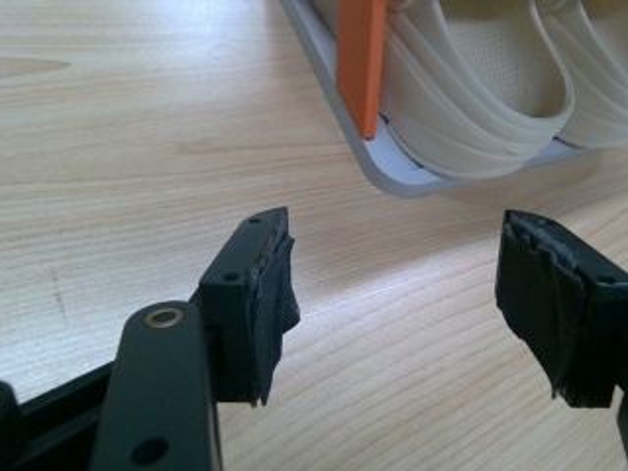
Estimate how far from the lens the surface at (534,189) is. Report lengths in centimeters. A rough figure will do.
About 26 centimeters.
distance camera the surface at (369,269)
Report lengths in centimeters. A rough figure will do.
About 20 centimeters.
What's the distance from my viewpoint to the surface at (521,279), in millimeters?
About 89 millimeters.
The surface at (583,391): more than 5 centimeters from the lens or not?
Yes.
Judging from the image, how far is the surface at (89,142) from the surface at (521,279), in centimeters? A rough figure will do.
About 18 centimeters.
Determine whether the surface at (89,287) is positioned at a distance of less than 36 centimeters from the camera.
Yes.
